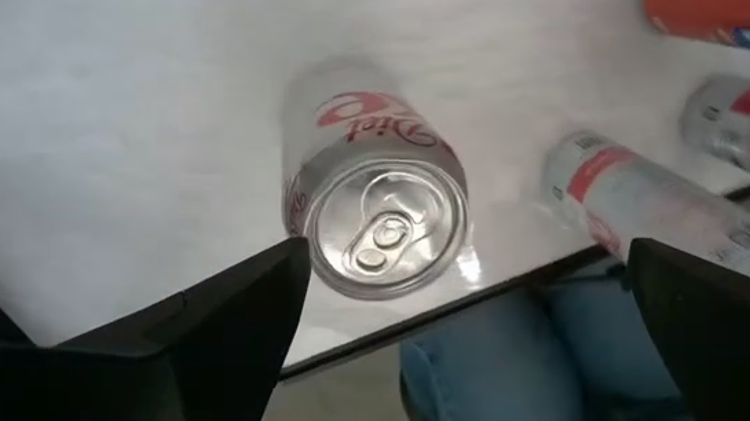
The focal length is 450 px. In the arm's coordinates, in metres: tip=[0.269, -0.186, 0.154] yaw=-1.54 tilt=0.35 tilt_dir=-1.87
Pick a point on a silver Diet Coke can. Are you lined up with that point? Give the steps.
Silver Diet Coke can: at (380, 223)
Spot straight below the gripper: (425, 199)
Gap right in the picture ≈ -0.014 m
Gap up in the picture ≈ -0.006 m
Picture right, in the arm's axes = (cos(yaw), sin(yaw)) = (cos(-1.54), sin(-1.54)) = (0.031, -1.000)
Picture up, in the arm's axes = (-sin(yaw), cos(yaw)) = (1.000, 0.031)
Move = gap right × picture right + gap up × picture up = -0.014 × (0.031, -1.000) + (-0.006) × (1.000, 0.031) = (-0.006, 0.014) m
Target = tip + move = (0.269, -0.186) + (-0.006, 0.014) = (0.263, -0.172) m
Distance to move = √((-0.006)² + 0.014²) = 0.015 m
Lined up (within 0.02 m)? 0.015 < 0.02, so yes
